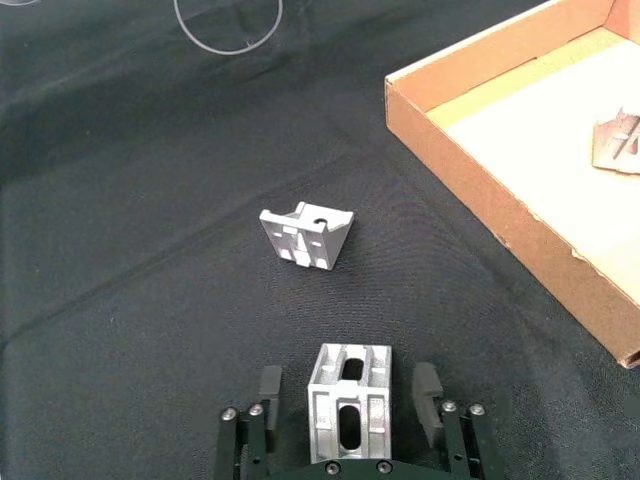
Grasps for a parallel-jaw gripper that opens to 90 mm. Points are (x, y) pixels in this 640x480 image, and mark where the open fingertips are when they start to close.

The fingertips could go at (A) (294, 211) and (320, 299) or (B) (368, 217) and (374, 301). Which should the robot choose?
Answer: A

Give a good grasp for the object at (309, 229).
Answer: [[250, 220], [376, 256]]

